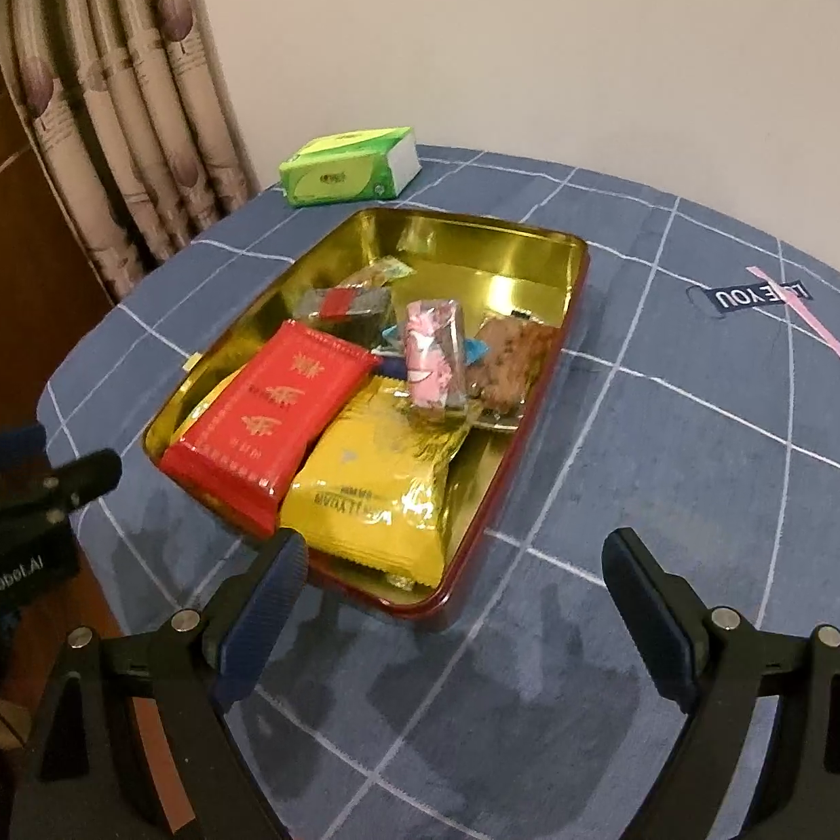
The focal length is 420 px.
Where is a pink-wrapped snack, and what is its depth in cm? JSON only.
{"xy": [433, 351], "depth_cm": 17.1}
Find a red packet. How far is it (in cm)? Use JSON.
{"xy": [281, 405], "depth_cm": 18.1}
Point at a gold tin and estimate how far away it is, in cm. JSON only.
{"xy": [491, 256], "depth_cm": 28.6}
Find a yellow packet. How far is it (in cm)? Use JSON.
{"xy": [383, 494], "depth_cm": 16.4}
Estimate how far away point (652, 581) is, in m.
0.080
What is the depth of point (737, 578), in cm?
16.0
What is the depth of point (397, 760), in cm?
12.8
